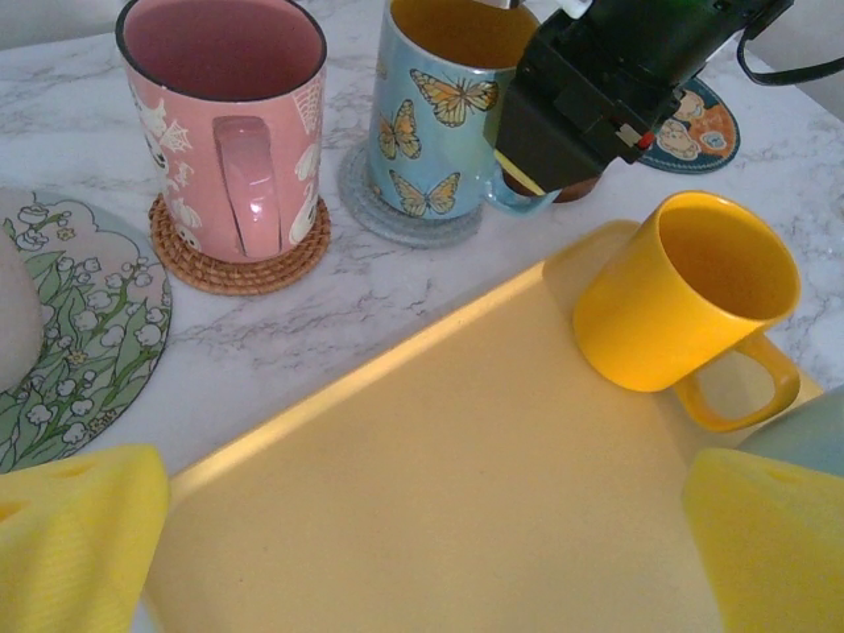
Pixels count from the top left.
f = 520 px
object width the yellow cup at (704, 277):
10.6cm.
